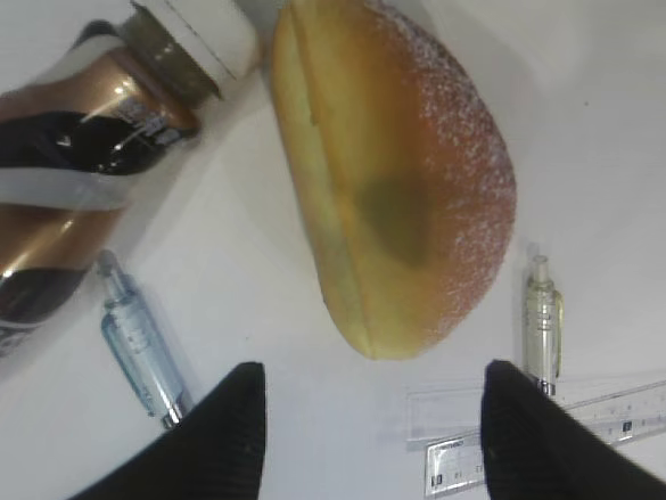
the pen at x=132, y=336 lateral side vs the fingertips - Left.
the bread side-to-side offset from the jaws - Right 0.5 centimeters.
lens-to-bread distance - 13.8 centimeters.
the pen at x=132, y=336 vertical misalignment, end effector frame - Down 2.1 centimeters.
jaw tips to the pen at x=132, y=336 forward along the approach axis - 6.6 centimeters.
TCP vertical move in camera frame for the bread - Up.
